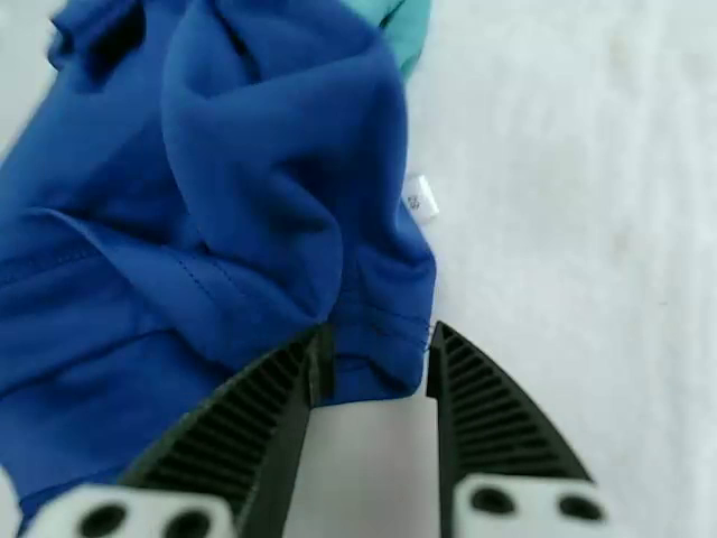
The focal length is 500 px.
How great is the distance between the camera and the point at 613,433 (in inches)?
5.32

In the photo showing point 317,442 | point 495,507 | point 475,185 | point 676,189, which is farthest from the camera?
point 317,442

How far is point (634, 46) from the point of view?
0.439 feet

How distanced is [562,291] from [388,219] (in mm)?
53

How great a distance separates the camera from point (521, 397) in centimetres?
10.1

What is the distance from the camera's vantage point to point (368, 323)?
0.16 meters

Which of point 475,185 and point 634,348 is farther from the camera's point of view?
point 475,185

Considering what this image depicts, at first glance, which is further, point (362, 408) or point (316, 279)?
point (362, 408)

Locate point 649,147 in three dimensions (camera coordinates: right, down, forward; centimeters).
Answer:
(7.5, -3.1, 13.2)

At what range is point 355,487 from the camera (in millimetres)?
176

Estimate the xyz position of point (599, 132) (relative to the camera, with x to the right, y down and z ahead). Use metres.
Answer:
(0.065, -0.037, 0.138)

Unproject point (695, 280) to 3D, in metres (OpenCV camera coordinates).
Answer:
(0.084, 0.003, 0.126)

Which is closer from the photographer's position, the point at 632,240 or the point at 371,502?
the point at 632,240

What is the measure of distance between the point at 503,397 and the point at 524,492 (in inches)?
1.05

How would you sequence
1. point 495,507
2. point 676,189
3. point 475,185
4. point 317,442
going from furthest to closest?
point 317,442 → point 475,185 → point 676,189 → point 495,507

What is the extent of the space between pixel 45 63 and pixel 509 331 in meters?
0.29

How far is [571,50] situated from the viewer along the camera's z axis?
5.58 inches

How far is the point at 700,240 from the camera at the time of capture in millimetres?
125

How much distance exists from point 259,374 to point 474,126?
9.9 centimetres

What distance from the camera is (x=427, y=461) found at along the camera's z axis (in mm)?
163

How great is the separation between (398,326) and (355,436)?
4.8 cm

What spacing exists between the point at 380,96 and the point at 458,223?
4.8cm

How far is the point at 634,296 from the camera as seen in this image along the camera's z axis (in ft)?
0.43
